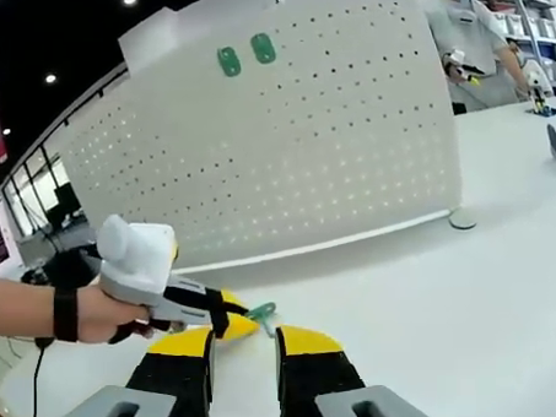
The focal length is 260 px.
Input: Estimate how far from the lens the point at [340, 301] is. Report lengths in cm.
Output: 29.8 centimeters
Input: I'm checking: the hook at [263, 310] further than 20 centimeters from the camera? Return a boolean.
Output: True
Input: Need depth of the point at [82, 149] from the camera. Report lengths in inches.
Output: 15.5 inches
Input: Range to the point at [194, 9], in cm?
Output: 217.3 centimeters
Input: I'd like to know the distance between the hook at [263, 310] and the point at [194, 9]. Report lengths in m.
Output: 3.145 meters
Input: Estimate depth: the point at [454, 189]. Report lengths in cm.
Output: 35.4 centimeters
